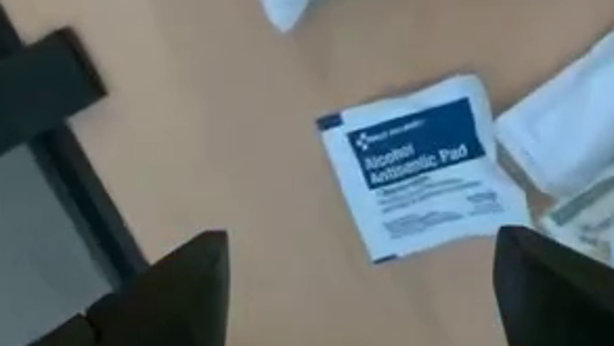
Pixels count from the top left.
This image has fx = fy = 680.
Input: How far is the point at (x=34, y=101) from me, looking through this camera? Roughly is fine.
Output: ~8 inches.
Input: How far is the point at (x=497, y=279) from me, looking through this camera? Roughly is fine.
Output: ~4 inches.
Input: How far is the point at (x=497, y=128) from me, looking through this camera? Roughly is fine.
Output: ~7 inches.
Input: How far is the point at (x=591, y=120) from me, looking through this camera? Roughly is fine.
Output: ~7 inches.
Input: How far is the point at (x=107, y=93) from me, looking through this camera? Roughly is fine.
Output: ~8 inches.
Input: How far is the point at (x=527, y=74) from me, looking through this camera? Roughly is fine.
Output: ~7 inches.
